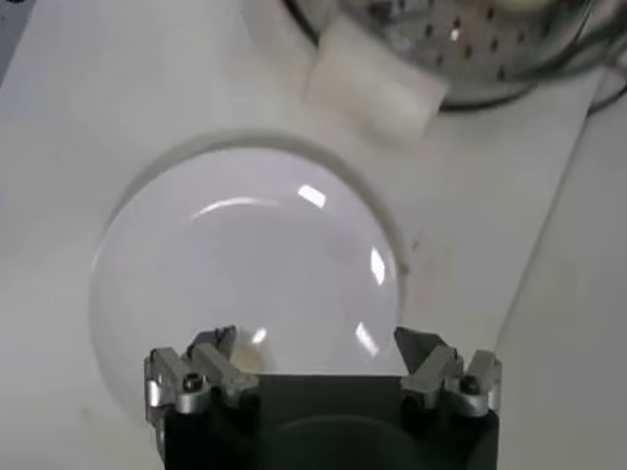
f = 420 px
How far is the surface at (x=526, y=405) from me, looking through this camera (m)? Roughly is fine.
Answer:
Maybe 0.54 meters.
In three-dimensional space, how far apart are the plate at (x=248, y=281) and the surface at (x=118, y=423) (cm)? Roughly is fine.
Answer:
They're about 20 centimeters apart.
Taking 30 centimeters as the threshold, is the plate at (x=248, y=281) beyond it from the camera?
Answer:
Yes.
